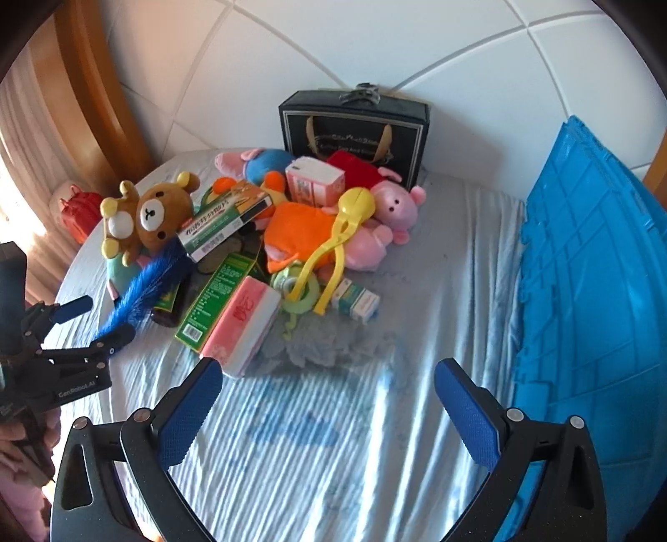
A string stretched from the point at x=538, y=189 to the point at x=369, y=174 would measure 29.7cm.
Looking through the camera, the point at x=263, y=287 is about 29.1cm away.
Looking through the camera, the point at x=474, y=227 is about 43.7cm away.
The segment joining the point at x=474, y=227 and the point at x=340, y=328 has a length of 32.8cm.
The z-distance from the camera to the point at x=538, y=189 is 29.8cm.
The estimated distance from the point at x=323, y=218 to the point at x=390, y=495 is 38.2cm.
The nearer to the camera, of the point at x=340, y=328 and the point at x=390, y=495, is the point at x=390, y=495.
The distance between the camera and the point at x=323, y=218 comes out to 35.3cm.
